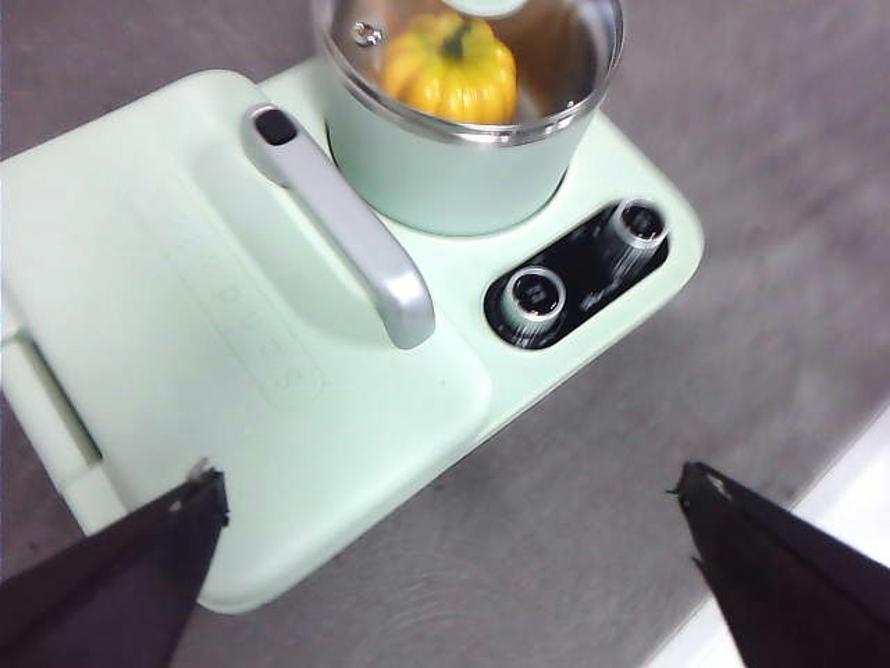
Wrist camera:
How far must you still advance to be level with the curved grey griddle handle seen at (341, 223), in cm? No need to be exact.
18
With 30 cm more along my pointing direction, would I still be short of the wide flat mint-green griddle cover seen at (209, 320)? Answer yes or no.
No.
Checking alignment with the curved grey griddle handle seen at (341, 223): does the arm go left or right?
left
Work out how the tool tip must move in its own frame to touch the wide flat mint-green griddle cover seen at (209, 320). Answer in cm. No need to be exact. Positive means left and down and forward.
[+12, +3, +18]
